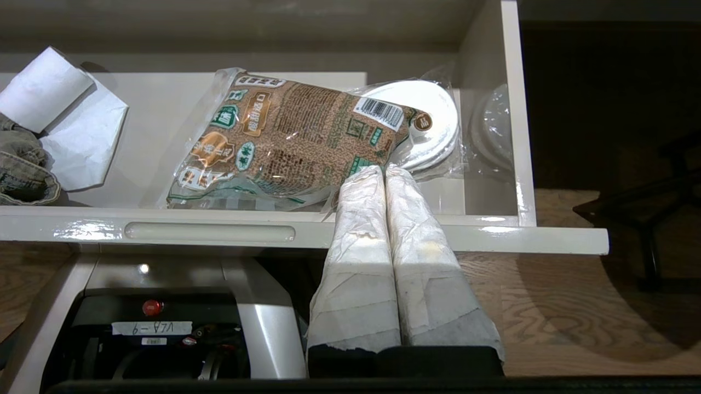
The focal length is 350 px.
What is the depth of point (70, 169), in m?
0.397
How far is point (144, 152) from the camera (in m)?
0.410
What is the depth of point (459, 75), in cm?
41.9
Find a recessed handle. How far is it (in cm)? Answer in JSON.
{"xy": [210, 231], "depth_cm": 19.9}
